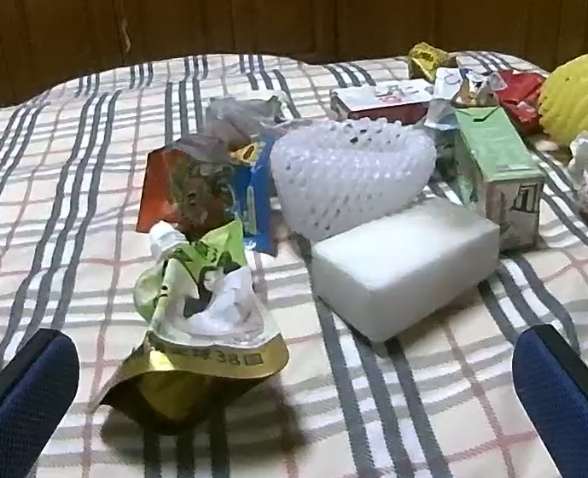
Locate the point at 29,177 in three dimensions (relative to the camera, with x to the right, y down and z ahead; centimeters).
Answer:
(-19.7, -4.2, 35.6)

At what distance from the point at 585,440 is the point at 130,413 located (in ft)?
0.489

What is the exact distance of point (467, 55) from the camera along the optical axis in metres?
0.514

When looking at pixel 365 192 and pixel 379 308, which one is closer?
pixel 379 308

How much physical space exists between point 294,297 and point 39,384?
0.559 feet

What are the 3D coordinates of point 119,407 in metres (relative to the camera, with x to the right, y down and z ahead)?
(-0.061, 0.061, 0.174)

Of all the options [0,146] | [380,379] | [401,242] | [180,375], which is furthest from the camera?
[0,146]

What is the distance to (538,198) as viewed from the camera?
249mm

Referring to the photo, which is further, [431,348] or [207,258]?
[207,258]

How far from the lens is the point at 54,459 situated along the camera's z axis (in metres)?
0.180

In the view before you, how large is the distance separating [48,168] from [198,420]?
26.0cm

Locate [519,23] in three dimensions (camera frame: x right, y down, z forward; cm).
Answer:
(46.1, -42.6, 93.5)

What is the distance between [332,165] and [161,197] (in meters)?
0.102

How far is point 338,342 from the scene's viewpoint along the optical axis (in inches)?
9.02

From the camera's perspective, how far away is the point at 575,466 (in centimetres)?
7.9

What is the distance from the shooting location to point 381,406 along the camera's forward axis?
0.198 meters

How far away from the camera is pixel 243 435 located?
194 mm

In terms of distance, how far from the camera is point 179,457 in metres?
0.185

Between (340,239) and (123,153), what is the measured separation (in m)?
0.218

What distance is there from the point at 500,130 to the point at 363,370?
16.4 centimetres

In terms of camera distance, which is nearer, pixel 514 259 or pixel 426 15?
pixel 514 259

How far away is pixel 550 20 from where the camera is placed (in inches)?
33.78

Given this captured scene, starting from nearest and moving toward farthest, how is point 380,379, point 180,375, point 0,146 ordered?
point 180,375
point 380,379
point 0,146
